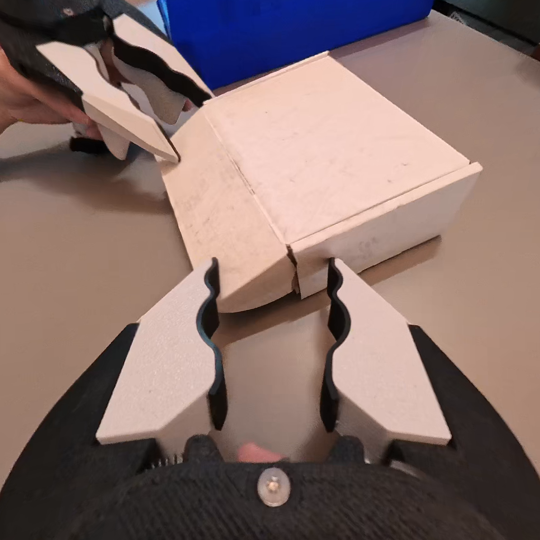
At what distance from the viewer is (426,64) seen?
295 mm

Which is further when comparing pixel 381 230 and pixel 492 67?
pixel 492 67

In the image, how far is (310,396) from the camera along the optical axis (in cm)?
15.0

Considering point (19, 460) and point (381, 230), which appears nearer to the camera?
point (19, 460)

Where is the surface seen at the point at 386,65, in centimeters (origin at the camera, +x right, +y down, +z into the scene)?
(11.9, -20.6, 30.4)

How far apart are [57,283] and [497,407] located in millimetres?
288

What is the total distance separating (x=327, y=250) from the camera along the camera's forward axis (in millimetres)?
144

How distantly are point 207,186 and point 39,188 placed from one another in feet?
0.702

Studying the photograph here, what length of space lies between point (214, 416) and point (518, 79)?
361 millimetres

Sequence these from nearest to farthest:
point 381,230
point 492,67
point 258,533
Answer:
point 258,533 → point 381,230 → point 492,67

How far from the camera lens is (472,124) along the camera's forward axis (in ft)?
0.787

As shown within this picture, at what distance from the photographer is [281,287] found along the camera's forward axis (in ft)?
0.511

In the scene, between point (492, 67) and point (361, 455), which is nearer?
point (361, 455)

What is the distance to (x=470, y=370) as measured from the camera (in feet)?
0.473

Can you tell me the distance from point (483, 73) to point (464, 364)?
277 millimetres

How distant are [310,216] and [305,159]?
42 mm

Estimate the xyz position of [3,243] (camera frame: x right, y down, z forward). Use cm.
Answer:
(-22.8, -2.1, 25.2)

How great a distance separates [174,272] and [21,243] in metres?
0.151

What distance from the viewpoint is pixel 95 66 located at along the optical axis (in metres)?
0.202

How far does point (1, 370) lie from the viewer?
188 millimetres

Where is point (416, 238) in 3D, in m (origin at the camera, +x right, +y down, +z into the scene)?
(0.087, -0.018, 0.173)

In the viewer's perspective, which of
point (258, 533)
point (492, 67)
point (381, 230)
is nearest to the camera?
point (258, 533)

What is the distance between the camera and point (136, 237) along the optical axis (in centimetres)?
23.3
